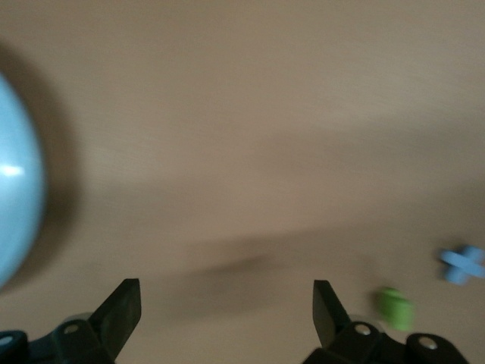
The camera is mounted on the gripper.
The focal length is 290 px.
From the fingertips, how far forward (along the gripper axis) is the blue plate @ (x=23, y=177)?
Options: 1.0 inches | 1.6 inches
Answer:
1.0 inches
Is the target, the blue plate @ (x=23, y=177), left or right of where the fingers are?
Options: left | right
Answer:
left
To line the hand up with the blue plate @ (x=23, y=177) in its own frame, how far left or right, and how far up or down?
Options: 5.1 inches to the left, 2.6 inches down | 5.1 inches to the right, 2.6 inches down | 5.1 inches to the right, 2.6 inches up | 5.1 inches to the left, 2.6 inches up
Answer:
5.1 inches to the left, 2.6 inches up
